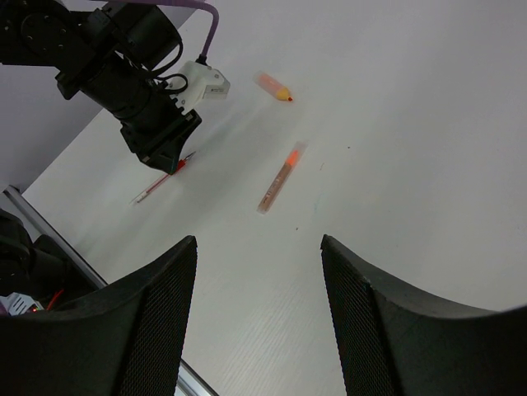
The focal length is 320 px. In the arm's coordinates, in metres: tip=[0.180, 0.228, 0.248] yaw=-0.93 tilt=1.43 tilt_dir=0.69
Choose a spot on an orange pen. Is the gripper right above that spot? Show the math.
Orange pen: pixel (293, 157)
Where the gripper would land: (331, 329)
Gap right in the image ~ -0.026 m
Gap up in the image ~ 0.235 m
Image right, in the arm's axes = (cos(yaw), sin(yaw)) = (cos(-0.93), sin(-0.93)) = (0.598, -0.802)
Image up, in the arm's axes = (-sin(yaw), cos(yaw)) = (0.802, 0.598)
Move = gap right * image right + gap up * image up = -0.026 * (0.598, -0.802) + 0.235 * (0.802, 0.598) = (0.173, 0.161) m
Target = tip + move = (0.180, 0.228) + (0.173, 0.161) = (0.353, 0.389) m
Distance to move = sqrt(0.173**2 + 0.161**2) = 0.236 m
Lined up (within 0.02 m)? 0.236 >= 0.02, so no
